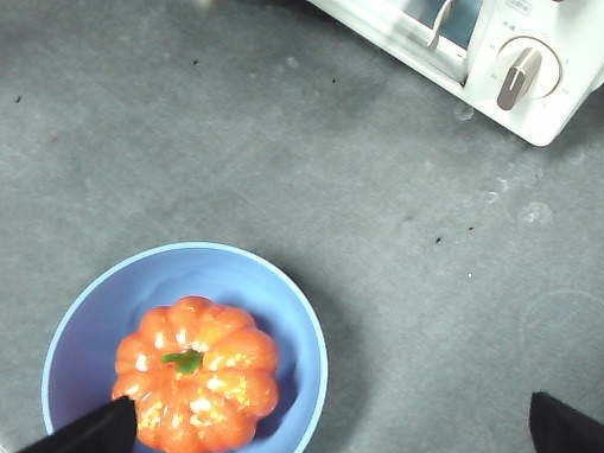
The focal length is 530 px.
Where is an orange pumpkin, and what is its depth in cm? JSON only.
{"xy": [197, 367], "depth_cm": 25.5}
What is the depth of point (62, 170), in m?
0.35
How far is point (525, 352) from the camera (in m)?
0.32
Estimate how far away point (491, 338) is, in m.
0.32
